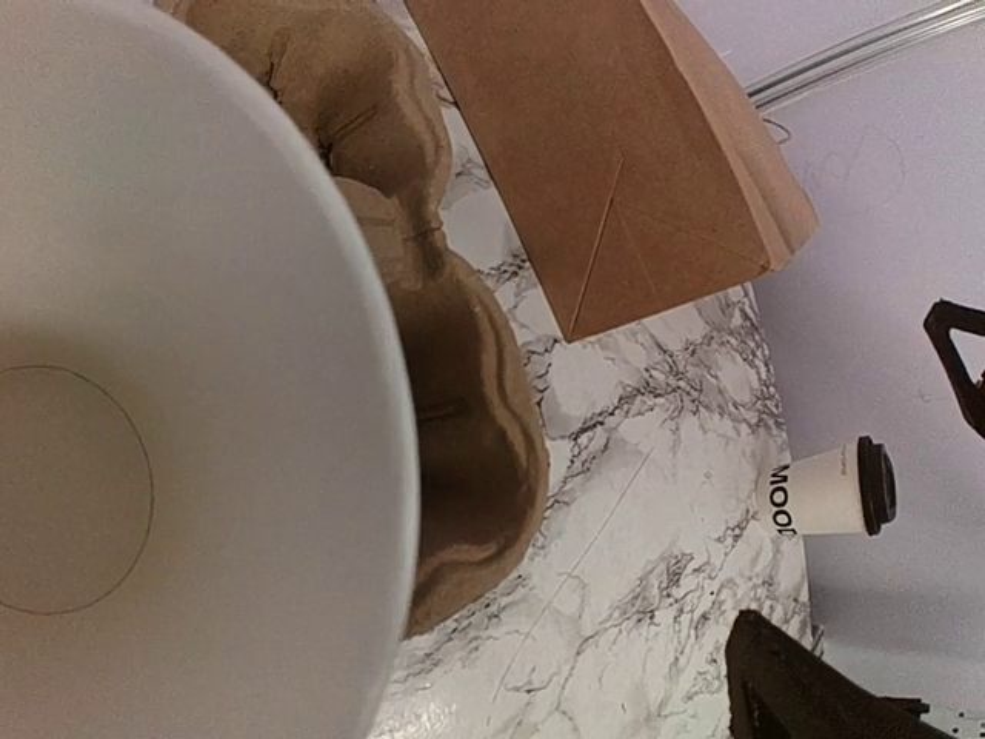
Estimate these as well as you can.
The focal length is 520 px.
A gripper sweeps horizontally across the image from the right edge to the left edge. Which does it pass first, the coffee or the brown pulp cup carrier?
A) the coffee
B) the brown pulp cup carrier
Answer: A
When rendering a z-buffer whose values increase with distance from the camera, which has the smaller value, the brown pulp cup carrier or the coffee?
A) the brown pulp cup carrier
B) the coffee
Answer: A
If this photo were flipped top-to-bottom, would the black lid be to the right or left of the brown pulp cup carrier?
A) left
B) right
Answer: B
If the robot shifts sideways to the camera's right, does it go toward or away from the black lid?
A) away from
B) toward
Answer: B
Which side of the coffee would you tap to send it toward the middle of the picture, left or right?
A) left
B) right
Answer: B
